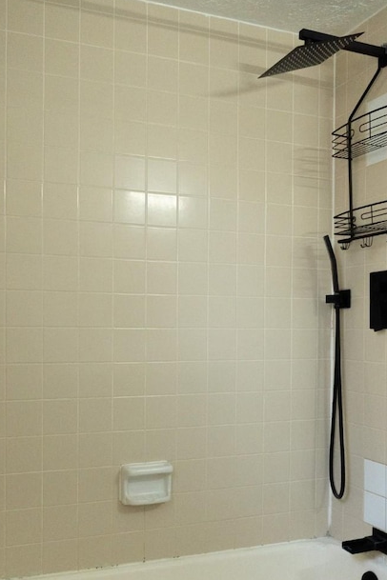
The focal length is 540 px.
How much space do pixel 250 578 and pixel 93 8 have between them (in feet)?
7.45

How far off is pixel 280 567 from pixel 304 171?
5.45ft

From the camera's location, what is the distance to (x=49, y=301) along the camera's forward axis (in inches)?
76.2

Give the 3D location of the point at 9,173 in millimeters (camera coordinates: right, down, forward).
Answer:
(-648, -404, 1916)

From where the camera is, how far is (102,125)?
6.73ft

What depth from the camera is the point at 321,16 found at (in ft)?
7.44

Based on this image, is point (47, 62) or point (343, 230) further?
point (343, 230)

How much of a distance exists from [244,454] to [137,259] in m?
0.91

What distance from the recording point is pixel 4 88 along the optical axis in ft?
6.33

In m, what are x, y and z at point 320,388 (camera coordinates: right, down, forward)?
(0.56, 0.43, 2.34)

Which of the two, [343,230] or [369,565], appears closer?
[369,565]

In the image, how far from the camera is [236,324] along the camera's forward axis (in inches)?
86.8

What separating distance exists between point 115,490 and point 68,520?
0.20 metres

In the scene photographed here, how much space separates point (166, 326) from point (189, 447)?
0.49 m

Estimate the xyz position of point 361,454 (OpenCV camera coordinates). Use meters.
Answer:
(0.69, 0.67, 2.16)

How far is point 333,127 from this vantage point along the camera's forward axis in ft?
8.00

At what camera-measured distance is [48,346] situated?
1921mm

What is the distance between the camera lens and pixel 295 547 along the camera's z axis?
2.18m

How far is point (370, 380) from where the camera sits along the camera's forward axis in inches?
84.4

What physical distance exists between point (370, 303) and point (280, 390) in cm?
51
